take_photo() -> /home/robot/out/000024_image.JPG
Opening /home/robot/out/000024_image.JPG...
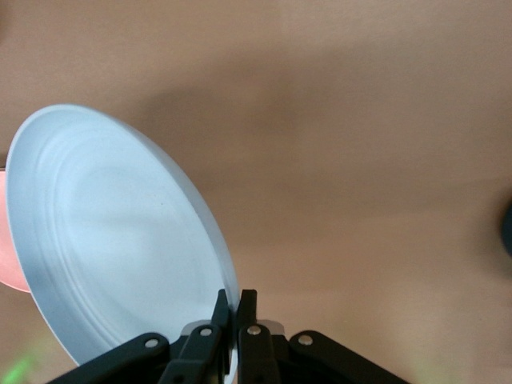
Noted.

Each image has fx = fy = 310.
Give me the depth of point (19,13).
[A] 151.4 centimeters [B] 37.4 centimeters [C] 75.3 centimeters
[B] 37.4 centimeters
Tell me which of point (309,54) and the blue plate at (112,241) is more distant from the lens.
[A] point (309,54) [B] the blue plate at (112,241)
[A] point (309,54)
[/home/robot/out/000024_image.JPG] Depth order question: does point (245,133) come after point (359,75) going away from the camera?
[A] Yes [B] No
[A] Yes
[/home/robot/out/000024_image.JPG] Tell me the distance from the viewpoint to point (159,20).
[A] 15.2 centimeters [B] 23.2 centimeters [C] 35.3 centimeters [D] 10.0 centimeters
[C] 35.3 centimeters
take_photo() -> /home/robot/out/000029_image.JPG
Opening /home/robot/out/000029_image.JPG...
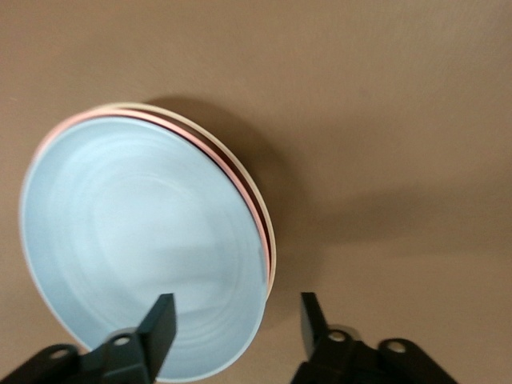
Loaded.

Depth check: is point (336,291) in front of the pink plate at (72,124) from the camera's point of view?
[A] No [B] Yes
[A] No
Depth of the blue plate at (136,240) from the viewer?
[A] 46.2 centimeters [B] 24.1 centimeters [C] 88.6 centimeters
[B] 24.1 centimeters
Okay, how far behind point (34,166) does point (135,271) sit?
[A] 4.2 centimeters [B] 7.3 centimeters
[A] 4.2 centimeters
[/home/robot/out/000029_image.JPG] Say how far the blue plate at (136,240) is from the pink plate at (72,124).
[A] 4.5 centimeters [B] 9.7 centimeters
[B] 9.7 centimeters
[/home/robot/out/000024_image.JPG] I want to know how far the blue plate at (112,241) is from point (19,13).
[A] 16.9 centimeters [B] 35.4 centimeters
[B] 35.4 centimeters
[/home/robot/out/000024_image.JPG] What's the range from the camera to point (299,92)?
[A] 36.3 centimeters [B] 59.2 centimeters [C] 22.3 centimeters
[A] 36.3 centimeters
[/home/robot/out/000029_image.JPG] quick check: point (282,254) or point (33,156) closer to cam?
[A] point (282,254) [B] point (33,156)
[A] point (282,254)
